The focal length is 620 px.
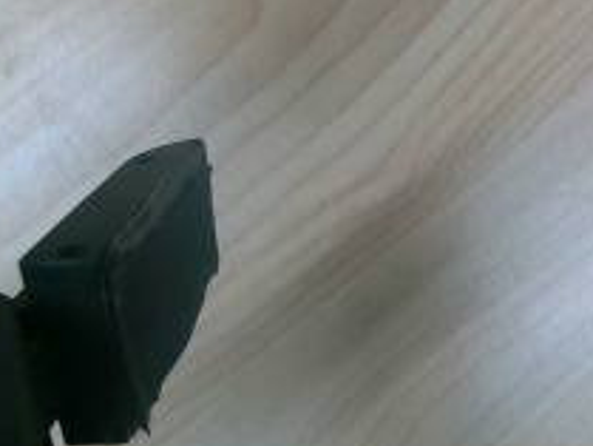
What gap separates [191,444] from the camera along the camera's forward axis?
0.167 meters

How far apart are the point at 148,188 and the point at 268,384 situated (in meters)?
0.088

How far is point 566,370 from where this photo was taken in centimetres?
15.8

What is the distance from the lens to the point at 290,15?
0.172 m

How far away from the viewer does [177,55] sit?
174mm

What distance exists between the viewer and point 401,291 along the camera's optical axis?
164 millimetres

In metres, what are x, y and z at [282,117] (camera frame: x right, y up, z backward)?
(-0.003, 0.029, -0.170)

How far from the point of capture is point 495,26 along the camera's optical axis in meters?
0.166

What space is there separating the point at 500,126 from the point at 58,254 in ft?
0.411

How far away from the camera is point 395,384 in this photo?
16.2cm

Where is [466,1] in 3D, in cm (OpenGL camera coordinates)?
(4.8, 6.3, -16.7)

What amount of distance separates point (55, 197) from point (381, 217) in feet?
0.286

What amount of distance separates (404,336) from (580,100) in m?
0.082

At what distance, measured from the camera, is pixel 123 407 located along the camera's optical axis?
8.0 centimetres

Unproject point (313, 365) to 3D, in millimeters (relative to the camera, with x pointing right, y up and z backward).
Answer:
(5, -37, -165)

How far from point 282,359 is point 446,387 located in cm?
4.4

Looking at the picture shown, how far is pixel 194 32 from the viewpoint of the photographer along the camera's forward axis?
6.86 inches

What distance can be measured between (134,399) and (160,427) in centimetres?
9.4
